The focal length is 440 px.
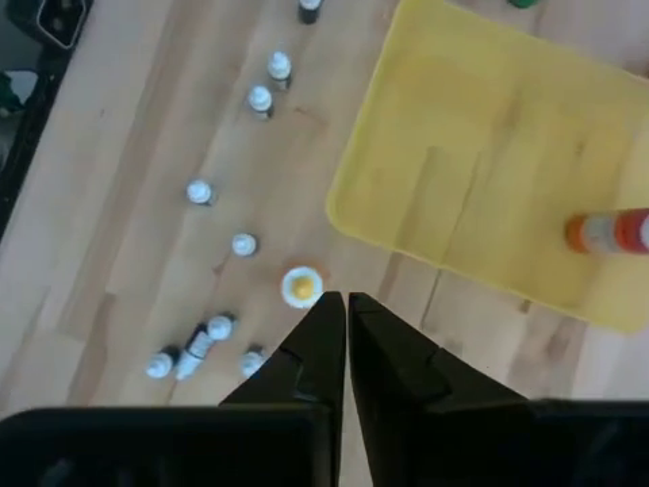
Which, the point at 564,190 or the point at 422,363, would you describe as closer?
the point at 422,363

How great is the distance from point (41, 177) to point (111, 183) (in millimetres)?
60

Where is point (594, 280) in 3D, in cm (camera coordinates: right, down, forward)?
(24.0, 3.3, 39.6)

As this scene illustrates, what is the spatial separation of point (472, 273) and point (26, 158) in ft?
1.31

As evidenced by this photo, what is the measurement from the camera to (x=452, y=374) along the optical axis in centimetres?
6.8

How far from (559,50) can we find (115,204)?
0.41 m

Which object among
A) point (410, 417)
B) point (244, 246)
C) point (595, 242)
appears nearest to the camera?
point (410, 417)

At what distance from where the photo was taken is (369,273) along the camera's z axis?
0.38m

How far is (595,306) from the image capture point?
1.299 feet

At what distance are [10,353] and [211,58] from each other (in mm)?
307

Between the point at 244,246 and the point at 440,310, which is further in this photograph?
the point at 440,310

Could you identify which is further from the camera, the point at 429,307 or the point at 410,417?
the point at 429,307

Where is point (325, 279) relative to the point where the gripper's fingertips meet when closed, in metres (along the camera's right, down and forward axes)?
(-0.007, 0.013, 0.272)

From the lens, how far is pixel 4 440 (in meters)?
0.03

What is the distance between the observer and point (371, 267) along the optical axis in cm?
38.4

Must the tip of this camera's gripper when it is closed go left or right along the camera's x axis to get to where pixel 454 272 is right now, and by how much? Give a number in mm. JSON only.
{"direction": "right", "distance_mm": 107}

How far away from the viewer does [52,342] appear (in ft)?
1.20

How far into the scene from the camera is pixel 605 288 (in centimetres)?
39.7

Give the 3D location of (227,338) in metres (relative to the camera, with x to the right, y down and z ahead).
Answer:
(-0.083, 0.082, 0.376)

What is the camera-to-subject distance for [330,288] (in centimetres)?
38.2

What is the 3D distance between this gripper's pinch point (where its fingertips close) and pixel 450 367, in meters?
0.04

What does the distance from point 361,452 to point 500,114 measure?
321 millimetres

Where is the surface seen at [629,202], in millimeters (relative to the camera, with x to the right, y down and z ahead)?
(273, -37, 399)

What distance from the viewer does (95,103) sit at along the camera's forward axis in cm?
37.0

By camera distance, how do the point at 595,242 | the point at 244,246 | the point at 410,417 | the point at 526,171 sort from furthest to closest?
the point at 526,171
the point at 595,242
the point at 244,246
the point at 410,417

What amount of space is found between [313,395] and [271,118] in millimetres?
348

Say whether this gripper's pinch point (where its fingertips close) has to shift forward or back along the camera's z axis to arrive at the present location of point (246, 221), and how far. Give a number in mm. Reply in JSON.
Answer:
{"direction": "forward", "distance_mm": 269}
